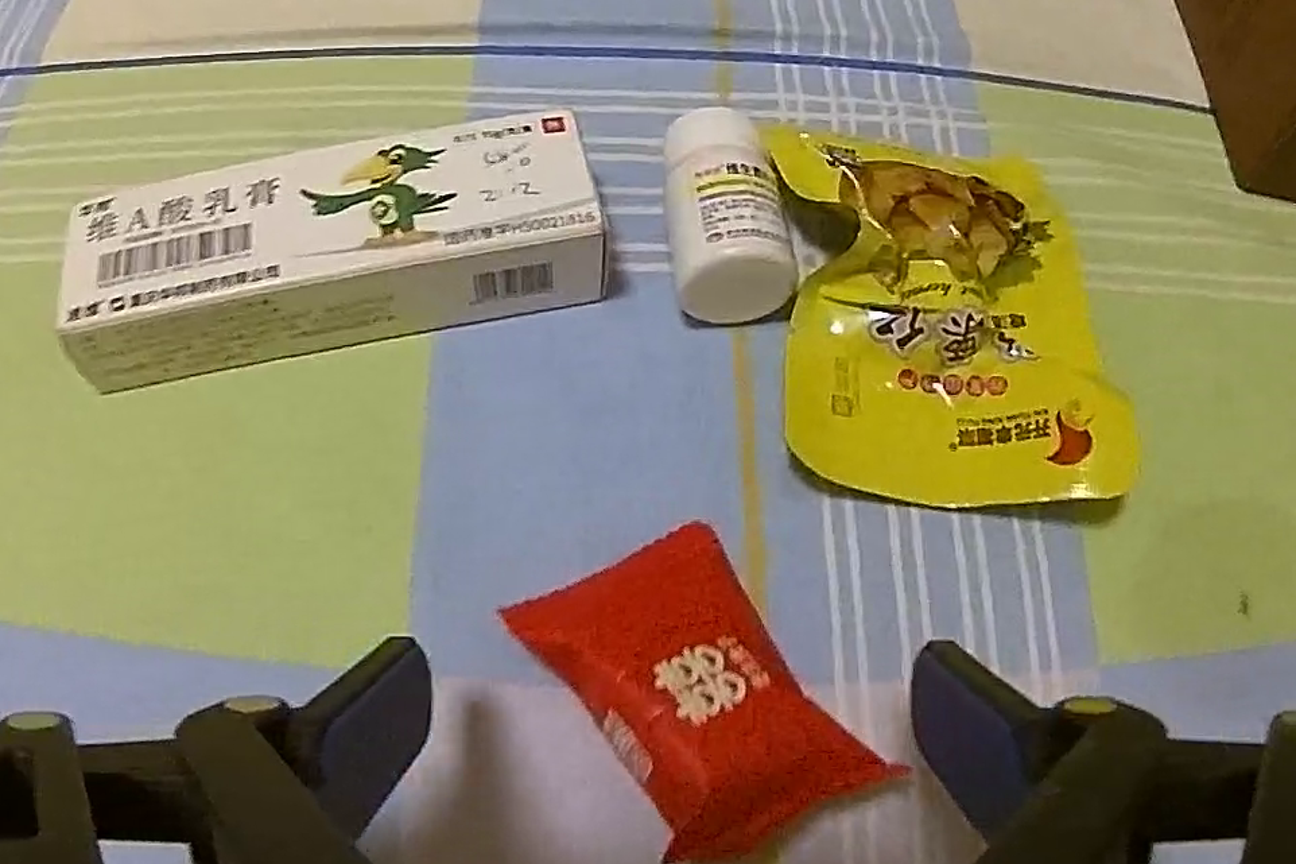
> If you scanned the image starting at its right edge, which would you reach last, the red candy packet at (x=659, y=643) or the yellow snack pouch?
The red candy packet
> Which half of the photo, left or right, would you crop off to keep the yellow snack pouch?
Left
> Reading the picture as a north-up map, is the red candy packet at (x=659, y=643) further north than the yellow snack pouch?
No
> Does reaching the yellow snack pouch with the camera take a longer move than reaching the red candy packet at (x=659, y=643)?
Yes
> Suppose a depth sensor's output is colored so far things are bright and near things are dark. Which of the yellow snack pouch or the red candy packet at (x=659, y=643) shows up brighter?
The yellow snack pouch
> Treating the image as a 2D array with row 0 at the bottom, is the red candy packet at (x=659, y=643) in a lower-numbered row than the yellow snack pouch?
Yes
